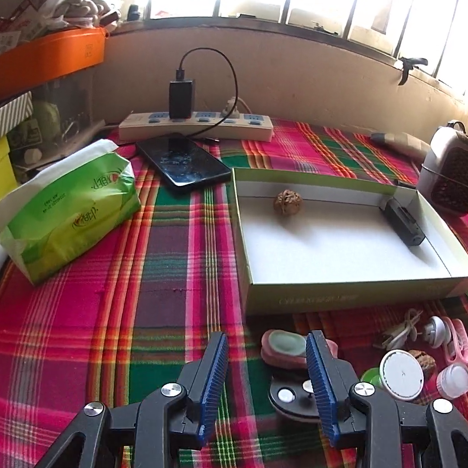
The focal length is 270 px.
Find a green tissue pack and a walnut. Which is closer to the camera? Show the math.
Green tissue pack: pixel (56, 215), depth ≈ 16.8 cm
Walnut: pixel (287, 204), depth ≈ 24.4 cm
Compare the depths: 16.8 < 24.4
Answer: green tissue pack
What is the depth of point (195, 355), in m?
0.16
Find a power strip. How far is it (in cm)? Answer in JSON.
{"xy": [138, 126], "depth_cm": 34.0}
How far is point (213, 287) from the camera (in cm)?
19.6
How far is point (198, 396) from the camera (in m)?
0.08
